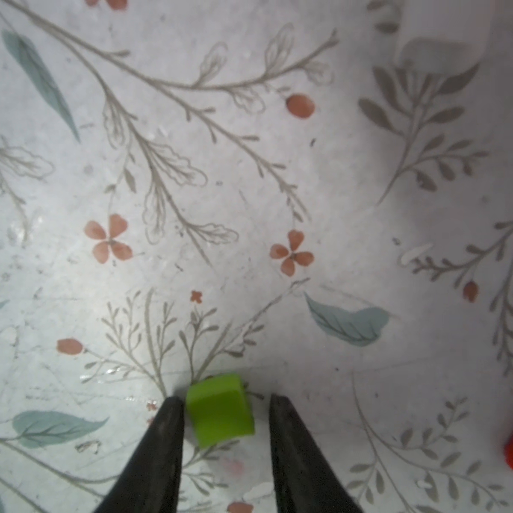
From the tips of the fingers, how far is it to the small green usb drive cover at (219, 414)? 8 mm away.
